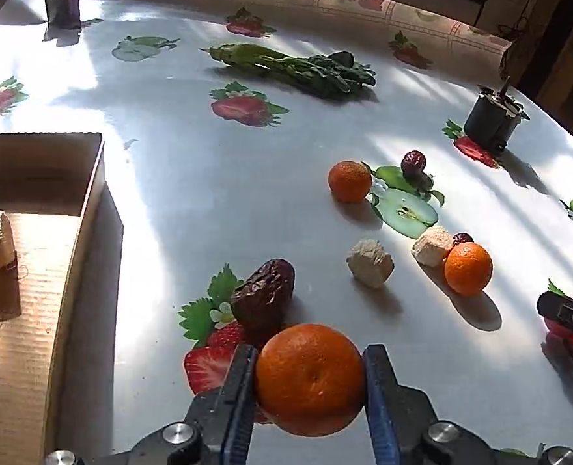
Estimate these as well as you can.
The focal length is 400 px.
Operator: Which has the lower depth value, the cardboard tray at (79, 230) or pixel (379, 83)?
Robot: cardboard tray at (79, 230)
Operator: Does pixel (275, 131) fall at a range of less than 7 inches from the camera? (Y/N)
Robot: N
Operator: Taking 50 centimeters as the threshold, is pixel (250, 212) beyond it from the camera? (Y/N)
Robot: N
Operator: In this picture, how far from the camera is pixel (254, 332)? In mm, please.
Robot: 209
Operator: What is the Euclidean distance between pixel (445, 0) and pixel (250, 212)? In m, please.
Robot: 1.304
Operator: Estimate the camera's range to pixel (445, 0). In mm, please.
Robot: 1139
